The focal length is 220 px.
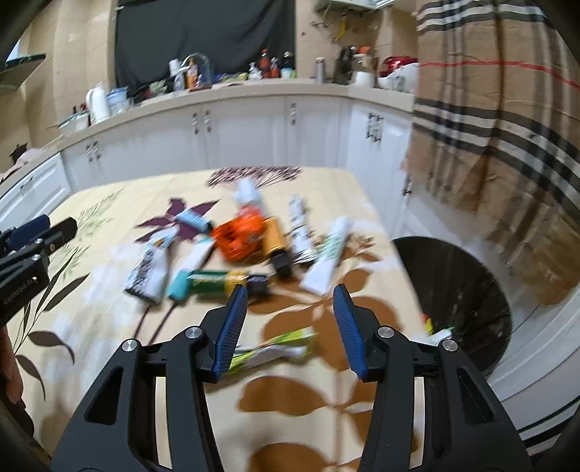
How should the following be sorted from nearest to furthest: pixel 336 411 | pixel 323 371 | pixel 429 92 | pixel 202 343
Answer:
pixel 202 343 < pixel 336 411 < pixel 323 371 < pixel 429 92

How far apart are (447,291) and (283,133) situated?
1051 mm

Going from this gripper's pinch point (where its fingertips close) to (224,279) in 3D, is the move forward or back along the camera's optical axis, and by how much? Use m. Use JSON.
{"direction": "forward", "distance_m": 0.049}

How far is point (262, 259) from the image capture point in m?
0.23

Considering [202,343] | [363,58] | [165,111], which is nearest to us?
[202,343]

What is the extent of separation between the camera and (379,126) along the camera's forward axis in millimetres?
797

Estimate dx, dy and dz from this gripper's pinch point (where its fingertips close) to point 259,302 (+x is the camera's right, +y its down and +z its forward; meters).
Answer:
(-0.028, 0.022, 0.055)

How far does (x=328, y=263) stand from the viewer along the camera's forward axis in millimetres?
208

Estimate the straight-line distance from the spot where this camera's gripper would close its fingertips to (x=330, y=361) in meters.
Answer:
0.06

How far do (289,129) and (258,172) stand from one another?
82.8 cm

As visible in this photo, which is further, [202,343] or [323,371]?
[323,371]

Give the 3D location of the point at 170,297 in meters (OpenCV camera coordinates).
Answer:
(-0.109, 0.057, 0.175)

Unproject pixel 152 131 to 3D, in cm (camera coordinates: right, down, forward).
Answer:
(-75.8, -56.3, 95.9)

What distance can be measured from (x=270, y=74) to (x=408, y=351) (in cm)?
178.8

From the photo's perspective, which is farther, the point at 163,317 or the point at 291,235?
the point at 291,235

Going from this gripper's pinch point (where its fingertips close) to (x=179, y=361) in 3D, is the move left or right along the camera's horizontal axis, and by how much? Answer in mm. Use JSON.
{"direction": "left", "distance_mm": 38}

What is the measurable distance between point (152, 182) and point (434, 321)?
63.3 cm

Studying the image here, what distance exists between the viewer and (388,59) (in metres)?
0.84

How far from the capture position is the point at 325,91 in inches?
37.92

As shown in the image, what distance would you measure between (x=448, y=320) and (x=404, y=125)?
24.78 inches

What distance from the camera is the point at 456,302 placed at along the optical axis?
1.091 feet

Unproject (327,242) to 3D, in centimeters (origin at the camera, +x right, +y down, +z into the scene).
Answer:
(3.7, 0.9, 22.6)

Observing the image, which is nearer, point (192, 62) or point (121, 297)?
point (121, 297)

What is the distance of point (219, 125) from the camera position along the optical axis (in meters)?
1.02

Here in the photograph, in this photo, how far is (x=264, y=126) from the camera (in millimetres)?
1068

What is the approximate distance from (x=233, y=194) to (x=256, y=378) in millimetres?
269

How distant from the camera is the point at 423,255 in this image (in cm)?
36.9
